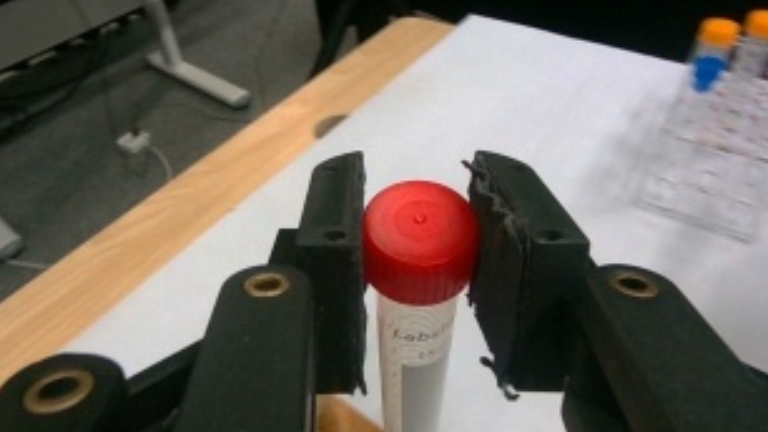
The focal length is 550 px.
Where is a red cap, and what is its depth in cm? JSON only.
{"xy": [420, 222], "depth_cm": 9.1}
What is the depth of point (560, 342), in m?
0.08
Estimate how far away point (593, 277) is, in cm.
7.0
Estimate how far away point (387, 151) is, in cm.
48.2
